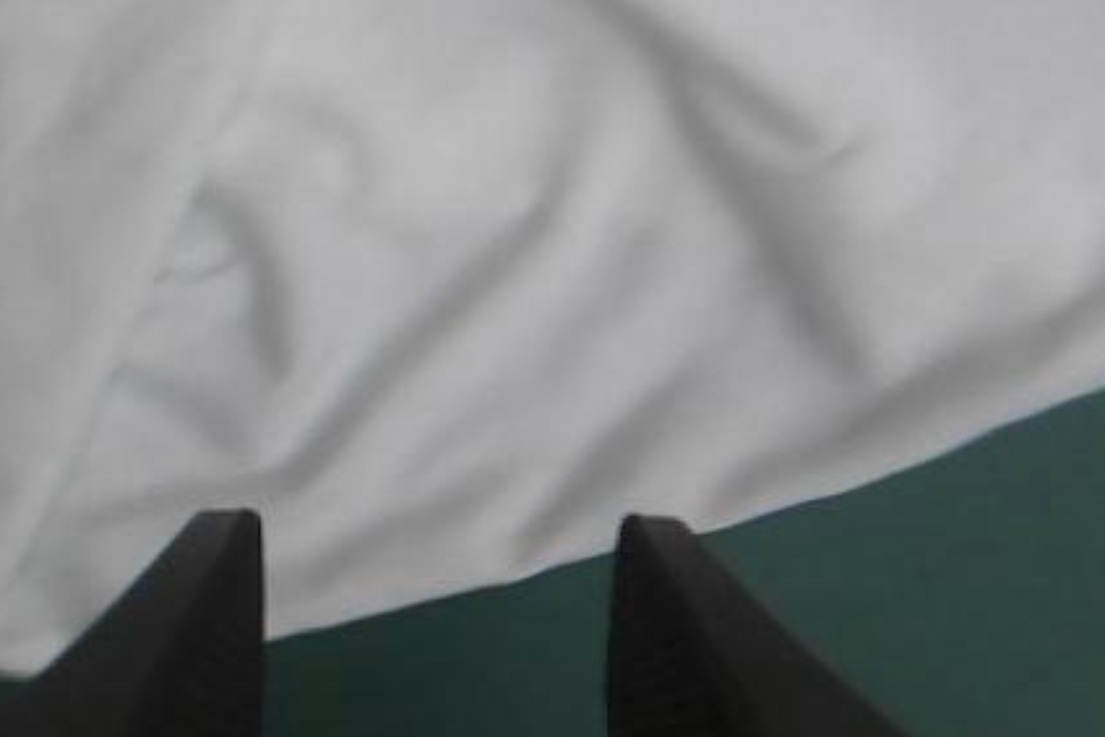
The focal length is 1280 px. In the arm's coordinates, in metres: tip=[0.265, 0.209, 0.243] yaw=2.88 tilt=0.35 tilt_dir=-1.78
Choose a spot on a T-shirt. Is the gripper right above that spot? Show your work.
T-shirt: pixel (585, 144)
Where the gripper would land: (440, 410)
Gap right in the image ≈ 0.029 m
Gap up in the image ≈ 0.057 m
Image right, in the arm's axes = (cos(yaw), sin(yaw)) = (cos(2.88), sin(2.88)) = (-0.966, 0.259)
Image up, in the arm's axes = (-sin(yaw), cos(yaw)) = (-0.259, -0.966)
Move = gap right * image right + gap up * image up = 0.029 * (-0.966, 0.259) + 0.057 * (-0.259, -0.966) = (-0.043, -0.048) m
New position = tip + move = (0.265, 0.209) + (-0.043, -0.048) = (0.222, 0.161) m
Length of the move = sqrt((-0.043)^2 + (-0.048)^2) = 0.064 m
Lined up (within 0.02 m)? 0.064 >= 0.02, so no
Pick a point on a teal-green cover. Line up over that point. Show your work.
Teal-green cover: pixel (949, 563)
Where the gripper would land: (440, 410)
Gap right in the image ≈ 0.107 m
Gap up in the image ≈ -0.029 m
Image right, in the arm's axes = (cos(yaw), sin(yaw)) = (cos(2.88), sin(2.88)) = (-0.966, 0.259)
Image up, in the arm's axes = (-sin(yaw), cos(yaw)) = (-0.259, -0.966)
Move = gap right * image right + gap up * image up = 0.107 * (-0.966, 0.259) + (-0.029) * (-0.259, -0.966) = (-0.096, 0.056) m
New position = tip + move = (0.265, 0.209) + (-0.096, 0.056) = (0.169, 0.265) m
Length of the move = sqrt((-0.096)^2 + 0.056^2) = 0.111 m
Lined up already (within 0.02 m)? 0.111 >= 0.02, so no
